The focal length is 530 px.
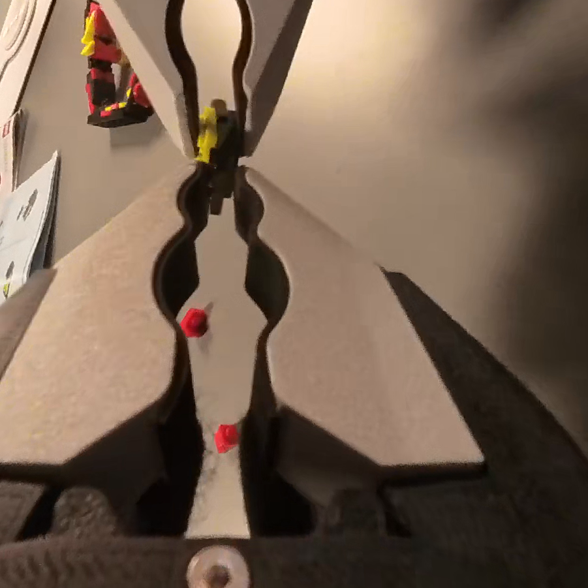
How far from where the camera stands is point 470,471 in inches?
2.81

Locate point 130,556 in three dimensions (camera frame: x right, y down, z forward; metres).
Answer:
(-0.017, 0.025, 0.054)

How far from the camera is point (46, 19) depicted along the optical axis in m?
0.461

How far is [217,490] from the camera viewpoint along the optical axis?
21.7 centimetres

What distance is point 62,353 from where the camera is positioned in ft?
0.251

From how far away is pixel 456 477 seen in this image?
2.79 inches

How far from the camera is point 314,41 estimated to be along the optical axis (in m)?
0.216

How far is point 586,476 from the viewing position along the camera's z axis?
7.2 cm

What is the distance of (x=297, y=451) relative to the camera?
0.075 m

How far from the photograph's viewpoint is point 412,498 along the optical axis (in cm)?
6.8
